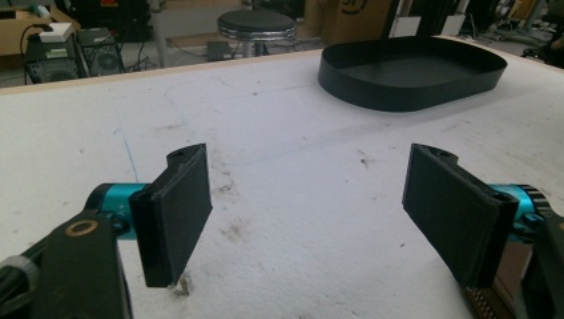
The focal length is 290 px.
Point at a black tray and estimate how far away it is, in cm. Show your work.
Location: (398, 75)
Opposite edges: (318, 74), (500, 74)
Apparent span = 500 − 318 = 182 px
Physical span ≈ 24.5 cm
Distance from the camera = focal length × physical span ÷ apparent span = 290 × 24.5 ÷ 182 = 39.0 cm
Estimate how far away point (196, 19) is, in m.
1.64
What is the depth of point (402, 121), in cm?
30.8
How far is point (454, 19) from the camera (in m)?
2.26
